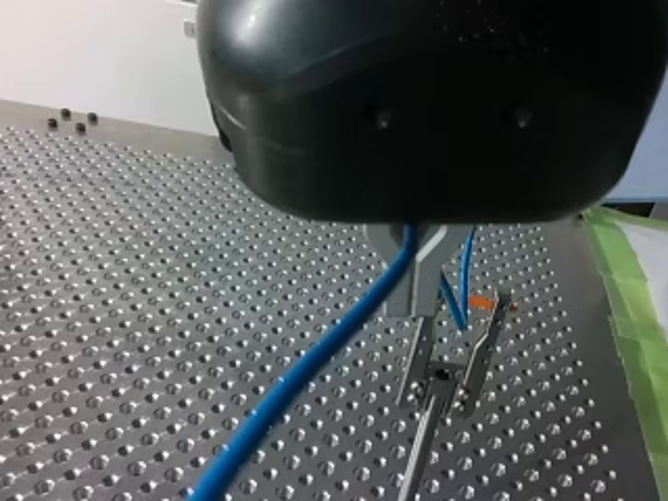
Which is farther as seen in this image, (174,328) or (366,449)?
(174,328)

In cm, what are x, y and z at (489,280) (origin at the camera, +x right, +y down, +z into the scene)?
(13.4, 2.6, 53.8)

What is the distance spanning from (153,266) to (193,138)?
0.24m

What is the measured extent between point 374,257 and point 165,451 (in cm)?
25.4

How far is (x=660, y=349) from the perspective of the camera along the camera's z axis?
0.48 meters

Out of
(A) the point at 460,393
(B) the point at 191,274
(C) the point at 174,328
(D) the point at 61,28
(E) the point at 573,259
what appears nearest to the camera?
(A) the point at 460,393

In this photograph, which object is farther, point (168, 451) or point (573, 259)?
point (573, 259)

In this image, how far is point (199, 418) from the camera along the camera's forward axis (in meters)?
0.38

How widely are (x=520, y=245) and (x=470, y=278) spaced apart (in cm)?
8.9

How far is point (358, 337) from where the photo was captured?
0.45 metres

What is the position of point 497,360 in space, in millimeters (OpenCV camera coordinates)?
(118, 79, 451)

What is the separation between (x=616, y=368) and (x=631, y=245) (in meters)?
0.21

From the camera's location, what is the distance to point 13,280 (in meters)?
0.47

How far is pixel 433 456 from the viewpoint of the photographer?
37.3 cm

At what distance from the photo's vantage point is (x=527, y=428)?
401mm

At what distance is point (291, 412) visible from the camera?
1.274 ft

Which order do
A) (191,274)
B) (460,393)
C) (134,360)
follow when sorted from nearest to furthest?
(460,393), (134,360), (191,274)

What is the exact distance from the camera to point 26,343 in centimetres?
41.7

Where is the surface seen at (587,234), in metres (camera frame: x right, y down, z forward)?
(0.257, -0.016, 0.633)

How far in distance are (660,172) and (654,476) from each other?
448mm

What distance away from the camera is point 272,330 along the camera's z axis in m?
0.45

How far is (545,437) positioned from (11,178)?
496mm

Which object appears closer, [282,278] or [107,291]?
[107,291]
